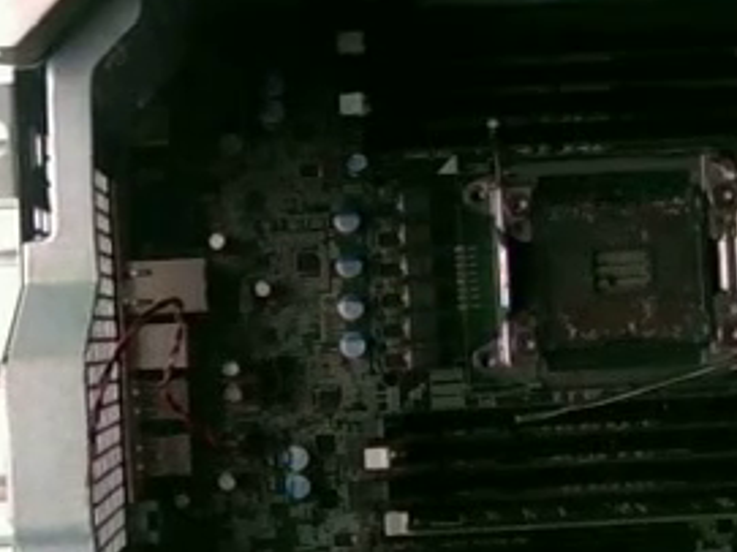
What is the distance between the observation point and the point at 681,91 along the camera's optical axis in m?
0.369

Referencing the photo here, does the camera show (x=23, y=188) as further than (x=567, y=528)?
No

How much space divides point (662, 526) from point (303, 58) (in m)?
0.197

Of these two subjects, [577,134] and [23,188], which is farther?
[577,134]

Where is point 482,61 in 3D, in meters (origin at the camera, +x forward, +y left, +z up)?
(0.366, -0.038, 0.072)

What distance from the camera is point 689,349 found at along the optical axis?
1.198 feet

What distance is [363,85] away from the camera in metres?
0.355

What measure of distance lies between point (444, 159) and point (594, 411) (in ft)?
0.323

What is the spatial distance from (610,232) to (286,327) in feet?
0.371

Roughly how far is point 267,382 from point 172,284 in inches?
1.87

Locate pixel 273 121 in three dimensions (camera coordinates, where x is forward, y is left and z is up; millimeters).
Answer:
(362, 32, 52)

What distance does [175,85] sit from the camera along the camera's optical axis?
0.361 meters

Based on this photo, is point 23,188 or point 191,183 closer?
point 23,188

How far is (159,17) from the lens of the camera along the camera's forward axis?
10.22 inches

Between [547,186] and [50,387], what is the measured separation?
0.206 meters

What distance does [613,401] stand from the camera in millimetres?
363

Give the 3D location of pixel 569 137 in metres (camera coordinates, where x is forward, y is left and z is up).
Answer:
(0.367, -0.068, 0.047)

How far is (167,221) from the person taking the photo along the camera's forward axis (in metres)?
0.359

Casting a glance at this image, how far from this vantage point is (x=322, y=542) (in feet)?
1.174

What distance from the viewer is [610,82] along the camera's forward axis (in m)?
0.369

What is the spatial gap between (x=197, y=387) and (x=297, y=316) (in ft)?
0.134
